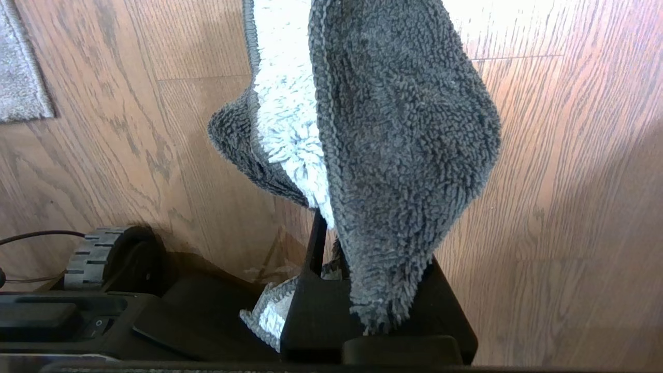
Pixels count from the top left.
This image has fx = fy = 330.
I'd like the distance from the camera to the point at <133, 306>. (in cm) 35.1 cm
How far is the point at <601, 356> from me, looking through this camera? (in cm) 60.4 cm
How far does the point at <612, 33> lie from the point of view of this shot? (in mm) 391 mm
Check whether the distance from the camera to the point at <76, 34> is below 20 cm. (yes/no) no
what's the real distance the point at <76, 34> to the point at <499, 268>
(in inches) 26.7 in
